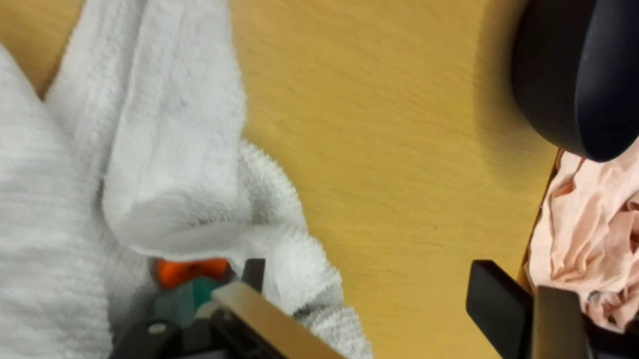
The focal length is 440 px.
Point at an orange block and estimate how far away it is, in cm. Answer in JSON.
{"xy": [187, 272], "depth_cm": 23.1}
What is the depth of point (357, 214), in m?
0.309
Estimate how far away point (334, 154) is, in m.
0.280
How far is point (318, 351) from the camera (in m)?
0.092
